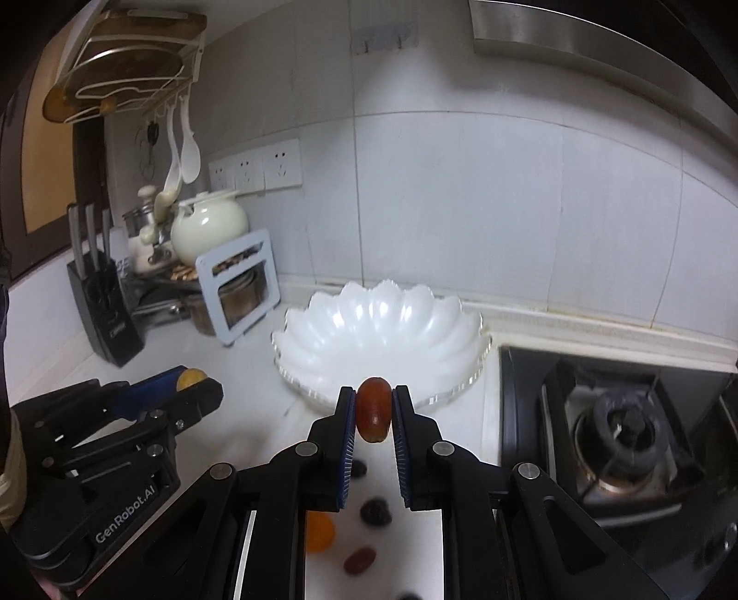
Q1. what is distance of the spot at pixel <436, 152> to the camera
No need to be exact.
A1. Close to 37 cm.

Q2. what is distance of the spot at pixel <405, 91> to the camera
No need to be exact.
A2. Close to 33 cm.

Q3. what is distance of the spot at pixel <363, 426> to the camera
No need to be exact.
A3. Close to 11 cm.

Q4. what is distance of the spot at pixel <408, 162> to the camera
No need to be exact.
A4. Close to 40 cm.

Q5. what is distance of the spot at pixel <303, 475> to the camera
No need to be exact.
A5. Close to 7 cm.

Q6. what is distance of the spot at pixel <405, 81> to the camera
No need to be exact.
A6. Close to 33 cm.

